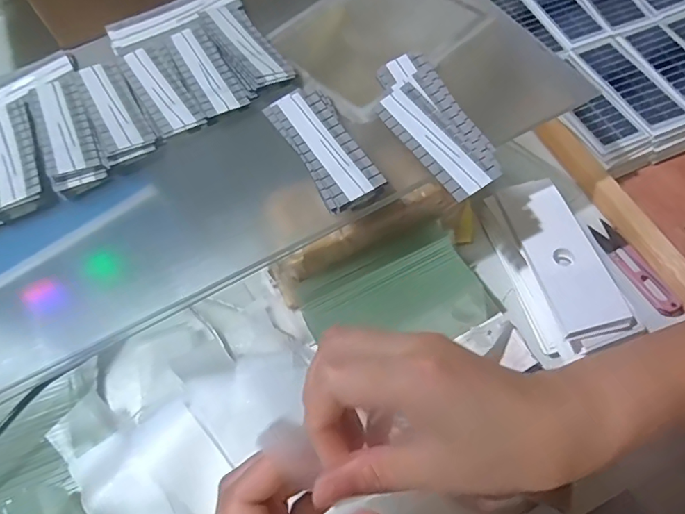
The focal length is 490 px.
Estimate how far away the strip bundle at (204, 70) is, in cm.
44.8
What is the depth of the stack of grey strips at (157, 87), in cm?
43.9
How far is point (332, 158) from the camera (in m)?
0.38
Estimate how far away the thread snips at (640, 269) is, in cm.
43.9
